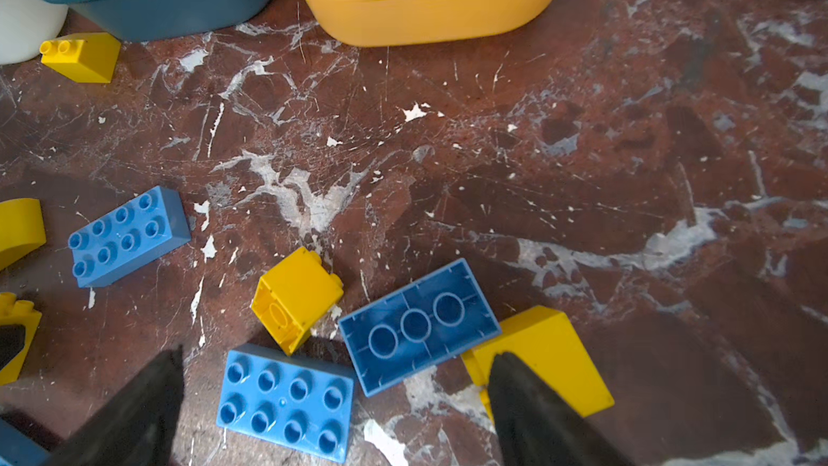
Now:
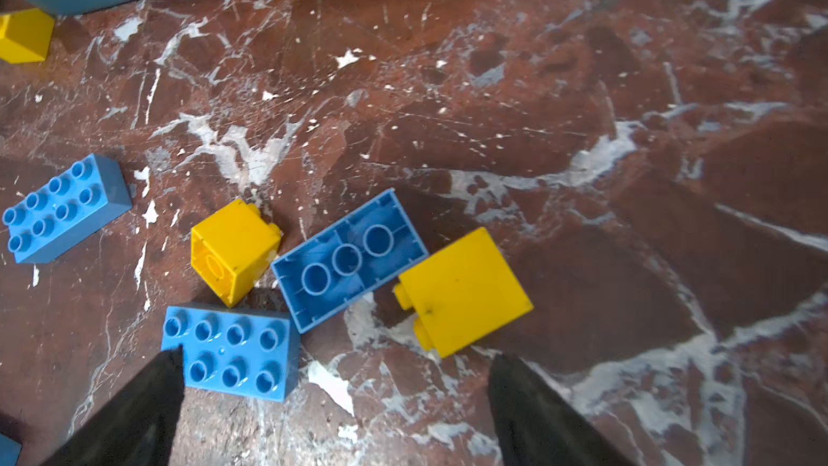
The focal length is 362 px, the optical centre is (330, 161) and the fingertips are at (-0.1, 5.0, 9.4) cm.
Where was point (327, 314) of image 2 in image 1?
[394, 380]
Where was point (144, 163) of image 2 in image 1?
[204, 197]
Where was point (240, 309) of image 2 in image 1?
[299, 359]
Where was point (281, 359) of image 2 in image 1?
[343, 419]
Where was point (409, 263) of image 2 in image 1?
[482, 337]
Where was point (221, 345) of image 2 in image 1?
[282, 396]
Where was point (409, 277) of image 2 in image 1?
[483, 354]
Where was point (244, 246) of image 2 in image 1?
[310, 298]
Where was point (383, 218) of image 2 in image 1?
[454, 287]
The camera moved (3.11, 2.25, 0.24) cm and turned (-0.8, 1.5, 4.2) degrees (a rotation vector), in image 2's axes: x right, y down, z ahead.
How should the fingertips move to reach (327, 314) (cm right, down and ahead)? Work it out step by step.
In image 1: (394, 380)
Lens distortion: small
Corrected for the turn = (394, 380) rotated by (0.8, -1.5, -4.2) degrees = (399, 367)
Disparity in x = 399 - 327 = 72 px
Pixels from centre = 399 - 330 = 69 px
Depth = (focal length × move right - pixels from centre × move ahead) / disparity = (362 × 3.11 - 69 × 0.24) / 72 = (1125.82 - 16.56) / 72 = 1109.26 / 72 = 15.4 cm
Right of the camera ≈ -0.1 cm
Down from the camera ≈ 6.1 cm
From the fingertips = (right, down, depth) - fingertips = (-0.1, 6.1, 15.4) - (-0.1, 5.0, 9.4) = (0.0, 1.1, 6.0) cm
Between the fingers? no
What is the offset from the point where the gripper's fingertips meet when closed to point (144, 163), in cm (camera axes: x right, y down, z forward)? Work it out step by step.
In image 1: (204, 197)
Lens distortion: small
Corrected for the turn = (204, 197) rotated by (0.8, -1.5, -4.2) degrees = (196, 202)
Disparity in x = 196 - 144 = 52 px
Pixels from centre = 196 - 330 = -134 px
Depth = (focal length × move right - pixels from centre × move ahead) / disparity = (362 × 3.11 - (-134) × 0.24) / 52 = (1125.82 - (-32.16)) / 52 = 1157.98 / 52 = 22.3 cm
Right of the camera = (x - centre x) × depth / focal length = (144 - 330) × 22.3 / 362 = -11.5 cm
Down from the camera = (y - centre y) × depth / focal length = (163 - 161) × 22.3 / 362 = 0.1 cm
From the fingertips = (right, down, depth) - fingertips = (-11.5, 0.1, 22.3) - (-0.1, 5.0, 9.4) = (-11.4, -4.9, 12.9) cm
Between the fingers? no
